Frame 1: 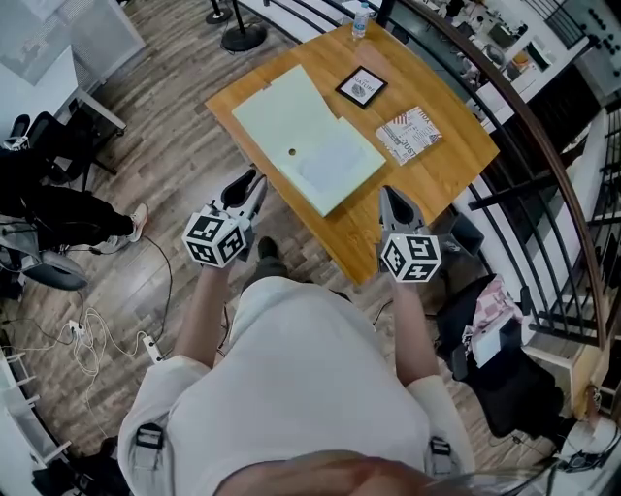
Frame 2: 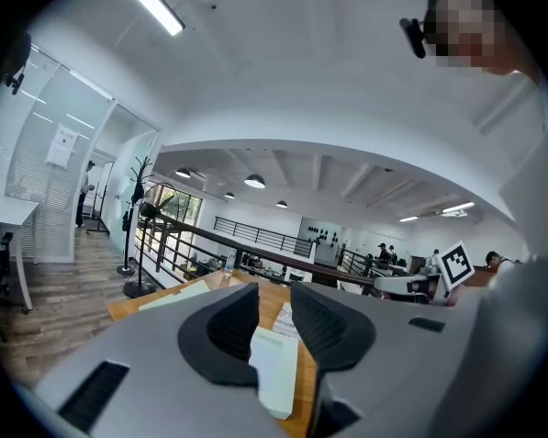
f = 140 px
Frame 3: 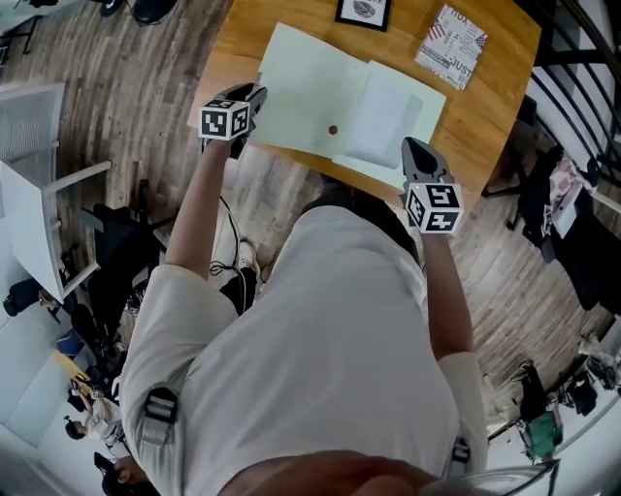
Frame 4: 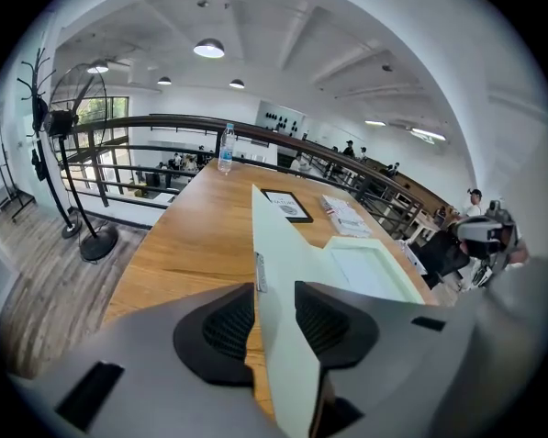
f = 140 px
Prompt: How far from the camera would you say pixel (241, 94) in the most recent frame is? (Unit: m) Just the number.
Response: 4.34

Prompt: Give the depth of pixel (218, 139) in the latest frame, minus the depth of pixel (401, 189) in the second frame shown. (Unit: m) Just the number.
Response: -2.84

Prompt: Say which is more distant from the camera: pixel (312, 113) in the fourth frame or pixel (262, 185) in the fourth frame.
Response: pixel (312, 113) in the fourth frame

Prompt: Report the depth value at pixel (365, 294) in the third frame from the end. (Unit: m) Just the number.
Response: 1.03

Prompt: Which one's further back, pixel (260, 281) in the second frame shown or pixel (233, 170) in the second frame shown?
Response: pixel (233, 170) in the second frame shown

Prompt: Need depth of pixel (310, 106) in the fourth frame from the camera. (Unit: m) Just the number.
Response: 4.85

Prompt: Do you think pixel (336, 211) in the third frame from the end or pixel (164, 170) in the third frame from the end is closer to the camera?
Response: pixel (164, 170) in the third frame from the end

